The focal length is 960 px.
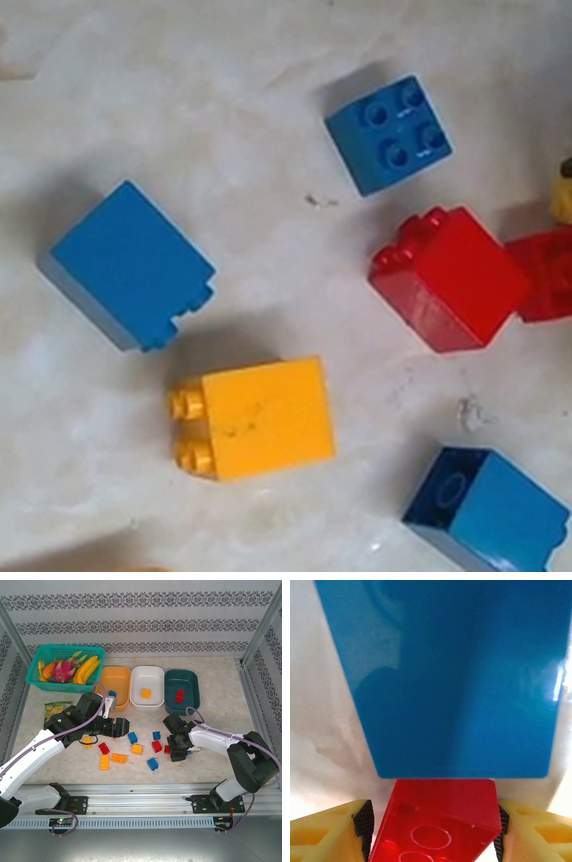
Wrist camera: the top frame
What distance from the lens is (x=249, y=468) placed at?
286 millimetres

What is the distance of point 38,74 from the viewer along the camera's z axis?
12.12 inches

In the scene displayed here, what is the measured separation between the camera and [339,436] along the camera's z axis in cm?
33.2

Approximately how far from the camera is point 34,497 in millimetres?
294

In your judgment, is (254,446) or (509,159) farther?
(509,159)

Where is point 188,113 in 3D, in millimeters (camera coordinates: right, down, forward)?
(-33, -59, 325)

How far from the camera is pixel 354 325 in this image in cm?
33.8

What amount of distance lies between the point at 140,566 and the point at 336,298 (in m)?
0.109

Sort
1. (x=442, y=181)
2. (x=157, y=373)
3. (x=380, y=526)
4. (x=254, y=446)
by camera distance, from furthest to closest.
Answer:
(x=442, y=181) > (x=380, y=526) > (x=157, y=373) > (x=254, y=446)

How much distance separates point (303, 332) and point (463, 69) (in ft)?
0.407

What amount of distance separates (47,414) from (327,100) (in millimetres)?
146

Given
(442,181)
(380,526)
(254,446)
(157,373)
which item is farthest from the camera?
(442,181)

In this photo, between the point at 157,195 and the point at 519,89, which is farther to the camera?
the point at 519,89

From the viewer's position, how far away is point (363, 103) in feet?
1.075

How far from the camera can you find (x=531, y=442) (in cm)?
35.9

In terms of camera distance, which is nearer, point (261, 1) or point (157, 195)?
point (157, 195)

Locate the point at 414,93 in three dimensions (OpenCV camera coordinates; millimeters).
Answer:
(45, -68, 332)

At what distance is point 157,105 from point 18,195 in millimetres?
55

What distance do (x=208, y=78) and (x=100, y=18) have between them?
0.041m

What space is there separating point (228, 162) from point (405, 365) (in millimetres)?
96

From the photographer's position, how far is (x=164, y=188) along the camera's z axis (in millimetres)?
319

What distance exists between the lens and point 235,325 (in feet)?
1.058

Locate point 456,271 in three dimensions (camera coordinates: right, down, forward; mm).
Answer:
(57, -5, 319)
